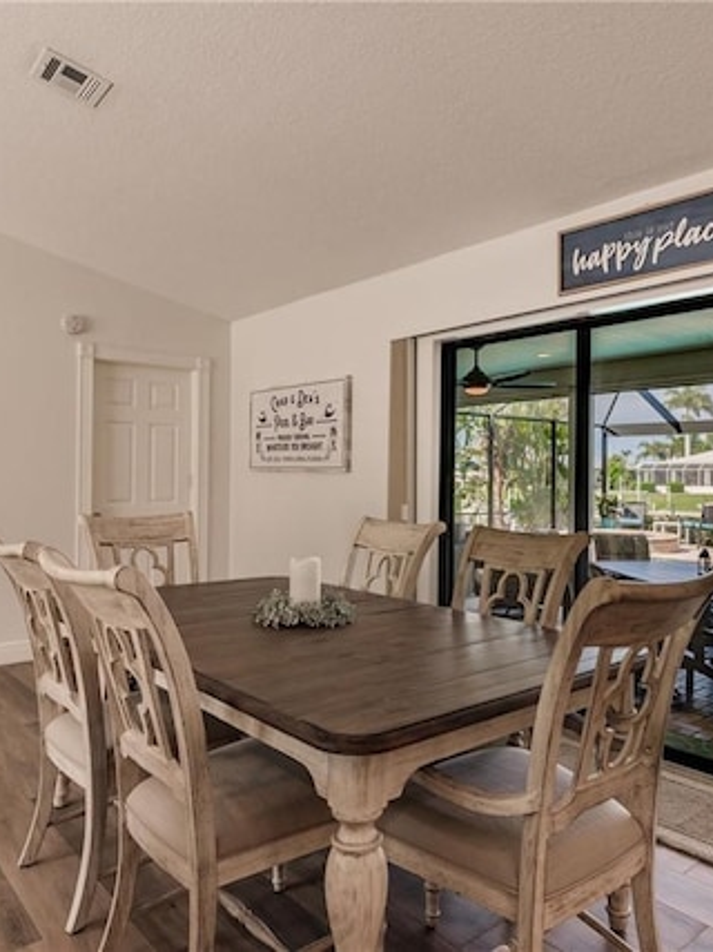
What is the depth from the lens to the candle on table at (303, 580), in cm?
220.9
